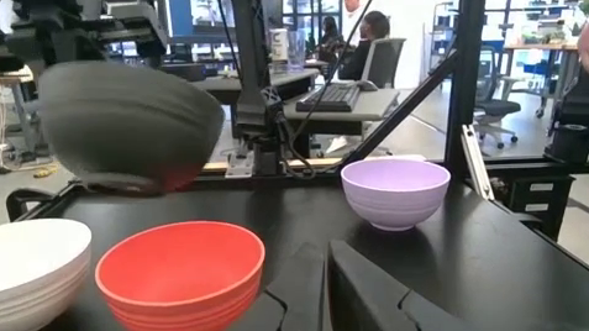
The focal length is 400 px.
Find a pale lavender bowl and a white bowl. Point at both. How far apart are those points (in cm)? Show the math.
Pale lavender bowl: at (385, 201), depth ≈ 51.7 cm
White bowl: at (9, 259), depth ≈ 42.6 cm
Gap in the image plane ≈ 43.1 cm
Depth gap = 51.7 − 42.6 = 9.1 cm
Straight-line distance = √(gap in the image plane² + depth gap²) = √(43.1² + 9.1²) = 44.1 cm
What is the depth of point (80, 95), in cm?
27.5
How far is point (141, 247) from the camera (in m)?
0.419
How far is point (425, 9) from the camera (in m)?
4.385
